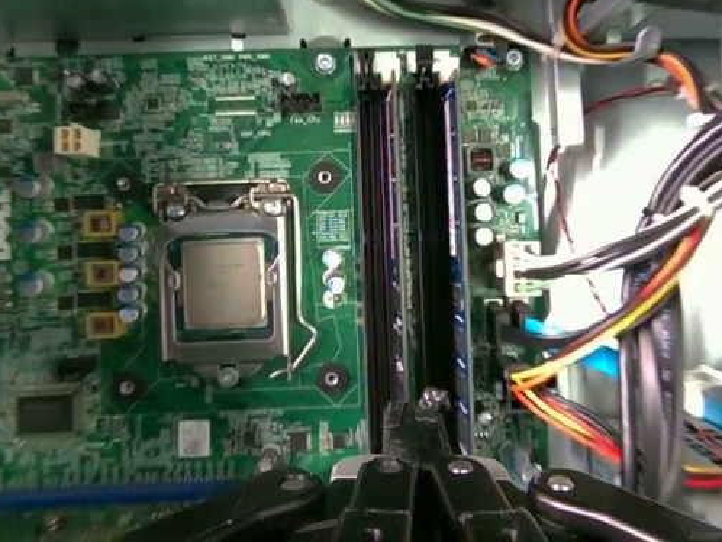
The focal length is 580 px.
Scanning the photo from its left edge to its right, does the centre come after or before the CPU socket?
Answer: after
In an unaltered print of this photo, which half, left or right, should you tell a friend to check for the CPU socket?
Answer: left
